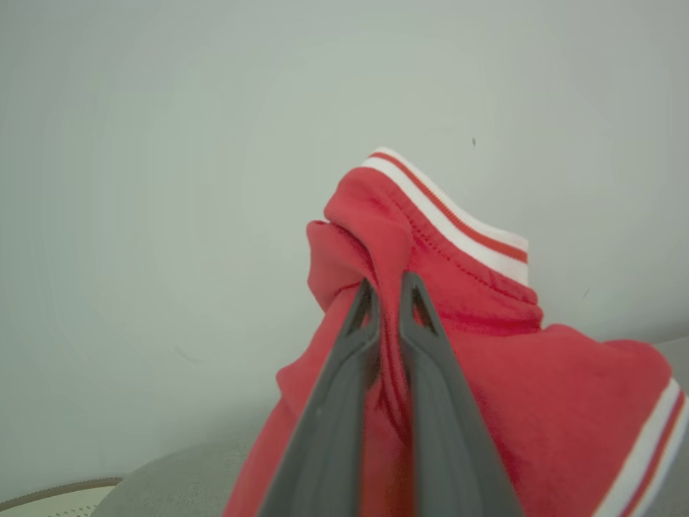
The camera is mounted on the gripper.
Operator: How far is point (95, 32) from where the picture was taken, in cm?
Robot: Looks like 31.2 cm.
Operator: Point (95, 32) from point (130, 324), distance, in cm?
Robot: Close to 29.3 cm.
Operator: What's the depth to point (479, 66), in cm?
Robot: About 34.6 cm from the camera.
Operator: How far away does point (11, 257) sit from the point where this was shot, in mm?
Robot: I'd estimate 377 mm.
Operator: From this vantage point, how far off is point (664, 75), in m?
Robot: 0.362 m from the camera.
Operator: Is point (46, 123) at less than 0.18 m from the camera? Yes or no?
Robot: No
